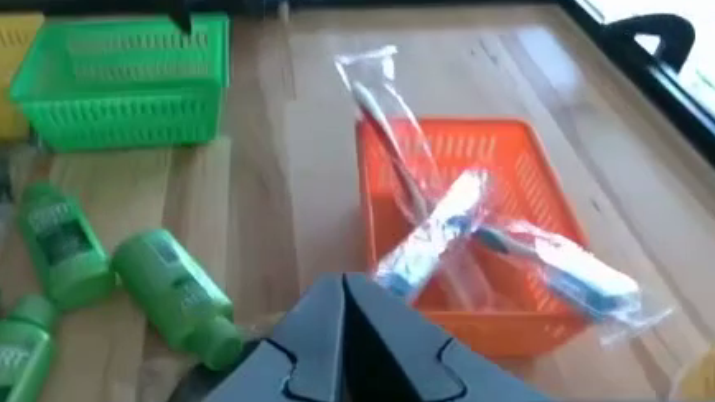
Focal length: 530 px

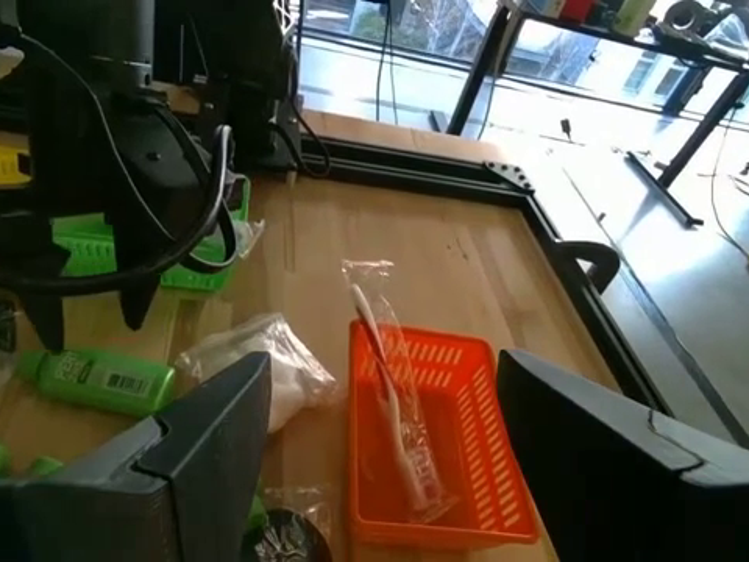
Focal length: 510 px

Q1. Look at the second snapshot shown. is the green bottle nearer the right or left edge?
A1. Left

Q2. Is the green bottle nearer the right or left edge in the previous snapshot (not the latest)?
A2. Left

